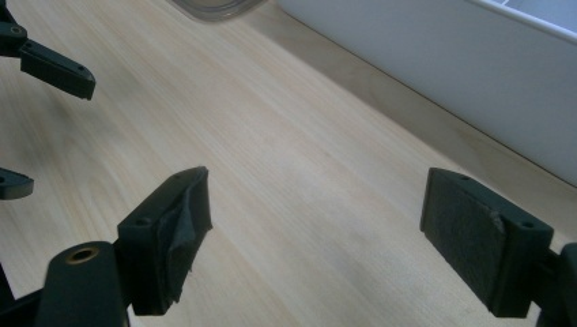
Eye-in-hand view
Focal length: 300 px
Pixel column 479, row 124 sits 7.0 inches from the camera.
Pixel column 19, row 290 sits 6.6 inches from the camera.
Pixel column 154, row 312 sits 2.7 inches from the camera.
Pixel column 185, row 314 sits 6.1 inches from the camera.
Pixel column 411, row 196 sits 6.7 inches from the camera.
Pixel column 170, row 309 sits 6.1 inches from the camera.
